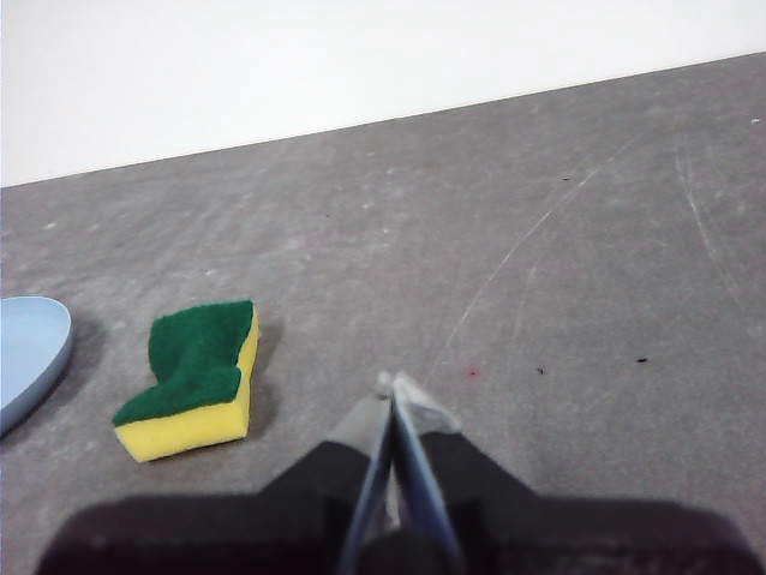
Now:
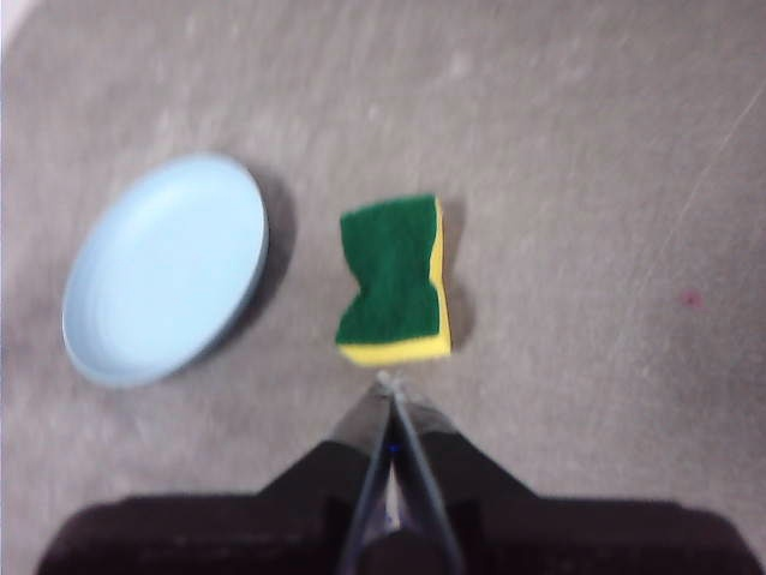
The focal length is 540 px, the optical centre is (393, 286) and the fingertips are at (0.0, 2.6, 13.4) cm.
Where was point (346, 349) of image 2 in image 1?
[124, 431]
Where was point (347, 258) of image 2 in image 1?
[151, 356]
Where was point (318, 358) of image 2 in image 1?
[84, 471]
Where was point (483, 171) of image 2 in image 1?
[302, 304]
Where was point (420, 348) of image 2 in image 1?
[211, 425]
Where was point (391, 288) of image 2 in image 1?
[191, 365]
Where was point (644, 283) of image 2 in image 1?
[434, 366]
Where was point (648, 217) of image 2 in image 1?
[437, 323]
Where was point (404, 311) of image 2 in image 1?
[200, 380]
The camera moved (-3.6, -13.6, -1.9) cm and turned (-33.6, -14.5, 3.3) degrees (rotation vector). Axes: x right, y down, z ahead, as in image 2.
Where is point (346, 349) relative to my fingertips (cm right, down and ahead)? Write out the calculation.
Same point in image 1: (124, 431)
Lens distortion: small
Without the rotation = (124, 431) rotated by (33.6, 14.5, -3.3) degrees = (278, 115)
Shift in y = 115 − 349 = -234 px
Pixels from centre = 115 − 286 = -171 px
Depth = (focal length × move down − pixels from centre × move ahead) ÷ shift = (540 × (-13.6) − (-171) × (-1.9)) ÷ (-234) = (-7344 − 324.9) ÷ (-234) = -7668.9 ÷ (-234) = 32.8 cm
Right of the camera = (x − centre x) × depth ÷ focal length = (346 − 393) × 32.8 ÷ 540 = -2.9 cm
Down from the camera = (y − centre y) × depth ÷ focal length = (349 − 286) × 32.8 ÷ 540 = 3.8 cm
From the fingertips = (right, down, depth) − fingertips = (-2.9, 3.8, 32.8) − (0.0, 2.6, 13.4) = (-2.9, 1.2, 19.4) cm
Between the fingers? no
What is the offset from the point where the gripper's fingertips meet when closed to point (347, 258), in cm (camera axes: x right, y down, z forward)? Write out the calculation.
Same point in image 1: (151, 356)
Lens distortion: small
Without the rotation = (151, 356) rotated by (33.6, 14.5, -3.3) degrees = (285, 37)
Shift in y = 37 − 258 = -221 px
Pixels from centre = 37 − 286 = -249 px
Depth = (focal length × move down − pixels from centre × move ahead) ÷ shift = (540 × (-13.6) − (-249) × (-1.9)) ÷ (-221) = (-7344 − 473.1) ÷ (-221) = -7817.1 ÷ (-221) = 35.4 cm
Right of the camera = (x − centre x) × depth ÷ focal length = (347 − 393) × 35.4 ÷ 540 = -3.0 cm
Down from the camera = (y − centre y) × depth ÷ focal length = (258 − 286) × 35.4 ÷ 540 = -1.8 cm
From the fingertips = (right, down, depth) − fingertips = (-3.0, -1.8, 35.4) − (0.0, 2.6, 13.4) = (-3.0, -4.4, 22.0) cm
Between the fingers? no
